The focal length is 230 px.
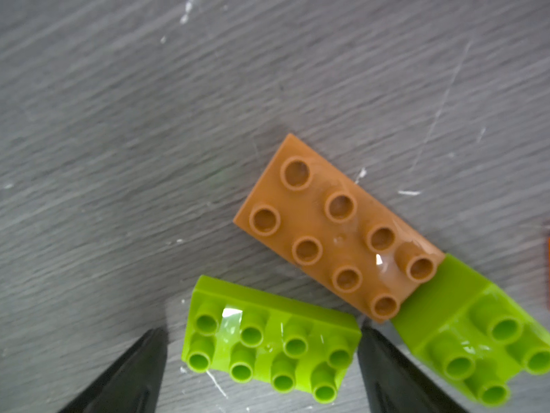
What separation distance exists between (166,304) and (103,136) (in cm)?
6.2

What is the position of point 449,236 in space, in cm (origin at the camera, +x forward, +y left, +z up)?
(8.1, -6.0, -1.0)

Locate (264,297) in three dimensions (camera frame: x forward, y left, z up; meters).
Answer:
(0.085, 0.004, -0.031)

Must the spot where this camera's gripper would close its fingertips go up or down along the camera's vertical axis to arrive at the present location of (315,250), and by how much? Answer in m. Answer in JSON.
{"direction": "up", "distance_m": 0.038}

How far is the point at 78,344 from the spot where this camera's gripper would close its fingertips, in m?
0.085

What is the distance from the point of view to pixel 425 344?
72 mm

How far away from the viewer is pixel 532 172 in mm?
74

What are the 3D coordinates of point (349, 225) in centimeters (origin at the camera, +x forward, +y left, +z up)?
(7.2, -2.3, -0.5)

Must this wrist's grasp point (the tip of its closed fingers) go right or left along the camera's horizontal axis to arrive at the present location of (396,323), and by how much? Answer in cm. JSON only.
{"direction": "right", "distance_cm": 4.4}

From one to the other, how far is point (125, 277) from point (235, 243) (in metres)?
0.046

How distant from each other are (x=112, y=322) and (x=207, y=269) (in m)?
0.049

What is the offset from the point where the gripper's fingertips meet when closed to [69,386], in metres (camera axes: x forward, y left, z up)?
(0.011, 0.095, -0.028)

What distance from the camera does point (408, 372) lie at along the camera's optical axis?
7.0 cm

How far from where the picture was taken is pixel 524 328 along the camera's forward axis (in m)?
0.068

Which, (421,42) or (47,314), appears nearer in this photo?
(421,42)

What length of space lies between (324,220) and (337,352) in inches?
1.86

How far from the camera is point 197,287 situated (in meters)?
0.081

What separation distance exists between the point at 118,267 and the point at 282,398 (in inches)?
3.42

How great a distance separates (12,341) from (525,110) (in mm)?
210

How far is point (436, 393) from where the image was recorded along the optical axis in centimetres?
6.4

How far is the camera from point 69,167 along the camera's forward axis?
0.078 metres

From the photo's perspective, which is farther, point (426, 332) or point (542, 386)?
point (542, 386)

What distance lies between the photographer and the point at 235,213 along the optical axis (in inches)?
3.18

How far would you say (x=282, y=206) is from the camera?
0.070m
